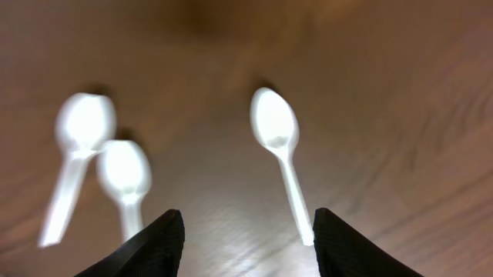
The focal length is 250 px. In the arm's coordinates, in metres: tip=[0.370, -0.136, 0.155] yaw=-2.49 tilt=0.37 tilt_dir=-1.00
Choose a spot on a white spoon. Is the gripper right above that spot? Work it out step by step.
White spoon: at (124, 170)
Going straight down, the gripper lands at: (240, 162)
Gap right in the picture ≈ -0.118 m
Gap up in the picture ≈ -0.008 m
Picture right, in the arm's axes = (cos(yaw), sin(yaw)) = (cos(-2.49), sin(-2.49)) = (-0.795, -0.606)
Picture up, in the arm's axes = (-sin(yaw), cos(yaw)) = (0.606, -0.795)
Move = gap right × picture right + gap up × picture up = -0.118 × (-0.795, -0.606) + (-0.008) × (0.606, -0.795) = (0.089, 0.078) m
Target = tip + move = (0.370, -0.136) + (0.089, 0.078) = (0.459, -0.058) m
Length of the move = √(0.089² + 0.078²) = 0.118 m
Lined up (within 0.02 m)? 0.118 ≥ 0.02, so no
